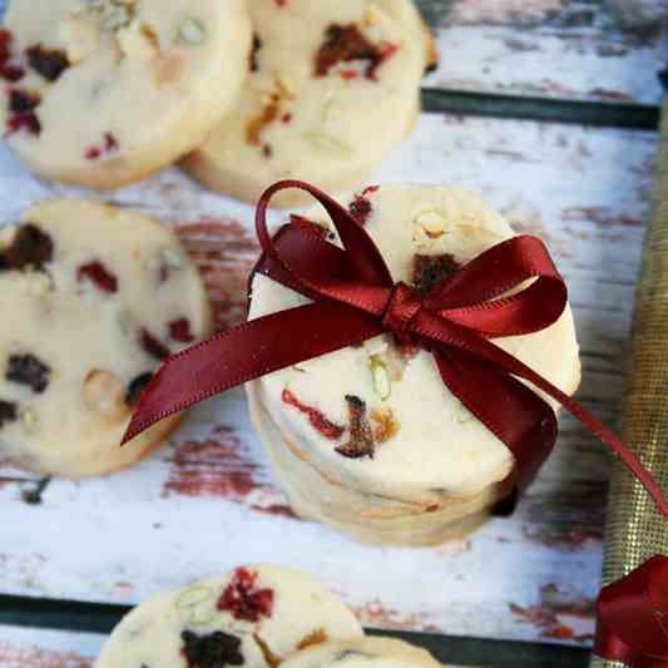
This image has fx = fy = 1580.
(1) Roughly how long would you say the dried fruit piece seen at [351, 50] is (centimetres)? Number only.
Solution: 1.6
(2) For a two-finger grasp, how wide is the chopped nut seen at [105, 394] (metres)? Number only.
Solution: 0.009
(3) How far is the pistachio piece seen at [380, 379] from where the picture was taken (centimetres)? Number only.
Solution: 28.1
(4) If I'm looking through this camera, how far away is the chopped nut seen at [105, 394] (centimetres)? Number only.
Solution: 32.1
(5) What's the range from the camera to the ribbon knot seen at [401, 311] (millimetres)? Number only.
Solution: 276
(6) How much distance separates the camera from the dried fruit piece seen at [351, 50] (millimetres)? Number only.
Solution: 335
